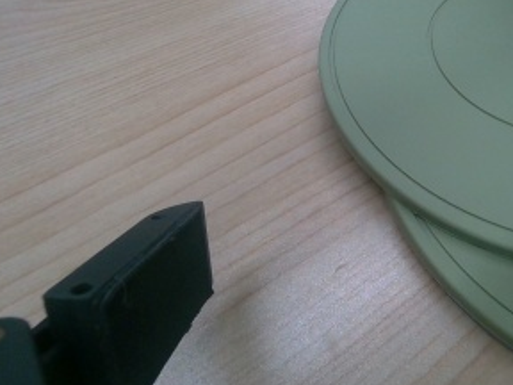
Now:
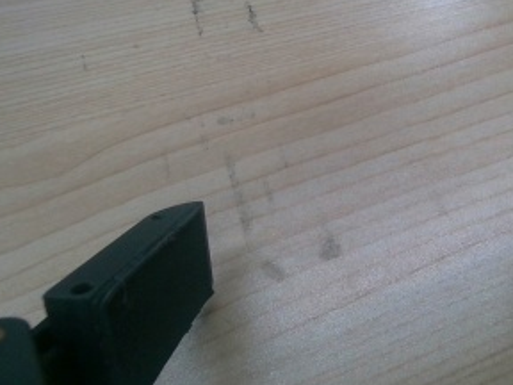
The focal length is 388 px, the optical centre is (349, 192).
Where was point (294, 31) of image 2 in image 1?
[22, 133]
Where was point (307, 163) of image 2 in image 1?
[16, 284]
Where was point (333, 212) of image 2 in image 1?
hidden
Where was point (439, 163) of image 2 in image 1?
hidden
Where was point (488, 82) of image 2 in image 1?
[221, 151]
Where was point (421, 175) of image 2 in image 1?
hidden
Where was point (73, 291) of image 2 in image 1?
on the gripper
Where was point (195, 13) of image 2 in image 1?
out of view
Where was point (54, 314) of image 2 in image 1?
on the gripper
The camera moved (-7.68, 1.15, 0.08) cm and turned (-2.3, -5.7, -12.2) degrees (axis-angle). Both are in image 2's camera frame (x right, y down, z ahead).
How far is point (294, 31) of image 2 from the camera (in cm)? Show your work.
Same point in image 1: (22, 133)
Lens distortion: small
Corrected for the turn = (22, 133) rotated by (2.3, 5.7, 12.2) degrees = (100, 62)
Parallax in x = 100 - 294 = -194 px
Pixels from centre = 100 - 349 = -249 px
Depth = (focal length × move right - pixels from centre × move ahead) / parallax = (388 × (-7.68) - (-249) × 0.08) / (-194) = (-2979.84 - (-19.92)) / (-194) = -2959.92 / (-194) = 15.3 cm
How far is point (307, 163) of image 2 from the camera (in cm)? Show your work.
Same point in image 1: (16, 284)
Lens distortion: small
Corrected for the turn = (16, 284) rotated by (2.3, 5.7, 12.2) degrees = (70, 199)
Parallax in x = 70 - 307 = -237 px
Pixels from centre = 70 - 349 = -279 px
Depth = (focal length × move right - pixels from centre × move ahead) / parallax = (388 × (-7.68) - (-279) × 0.08) / (-237) = (-2979.84 - (-22.32)) / (-237) = -2957.52 / (-237) = 12.5 cm
